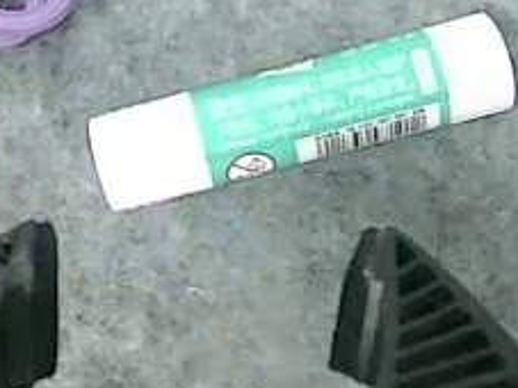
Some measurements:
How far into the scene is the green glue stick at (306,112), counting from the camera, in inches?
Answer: 7.9in
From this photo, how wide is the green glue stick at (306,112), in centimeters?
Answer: 1.9cm
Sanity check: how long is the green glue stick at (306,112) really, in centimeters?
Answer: 8.4cm
